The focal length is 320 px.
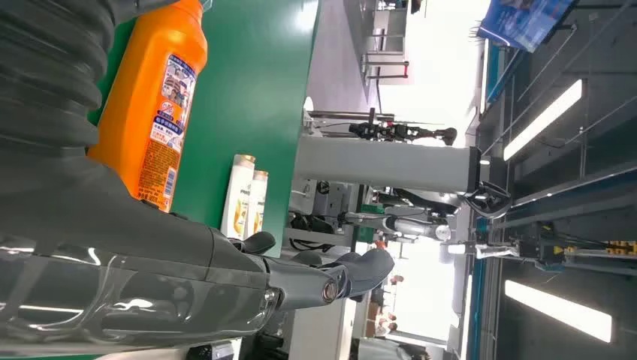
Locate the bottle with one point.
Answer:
[153, 105]

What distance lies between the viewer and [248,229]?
0.612 meters
